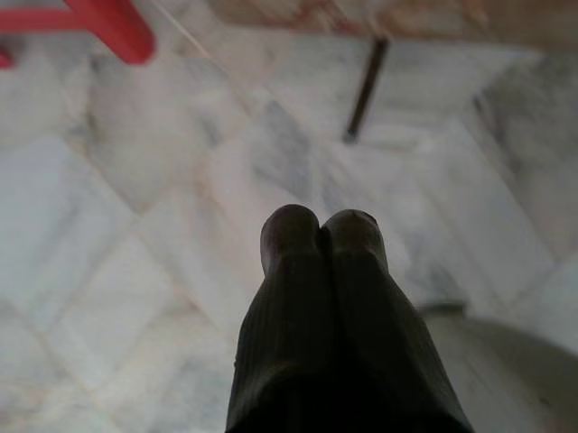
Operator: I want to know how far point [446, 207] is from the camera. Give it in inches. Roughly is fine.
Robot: I'd say 25 in.
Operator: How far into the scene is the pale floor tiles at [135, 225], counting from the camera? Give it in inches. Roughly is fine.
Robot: Approximately 26 in.
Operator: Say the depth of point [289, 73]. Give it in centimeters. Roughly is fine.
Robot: Roughly 68 cm.
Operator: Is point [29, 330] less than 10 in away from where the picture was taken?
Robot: no
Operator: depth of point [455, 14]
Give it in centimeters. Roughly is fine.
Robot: Its depth is about 37 cm.
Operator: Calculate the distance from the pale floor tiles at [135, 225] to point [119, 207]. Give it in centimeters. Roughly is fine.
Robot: I get 5 cm.
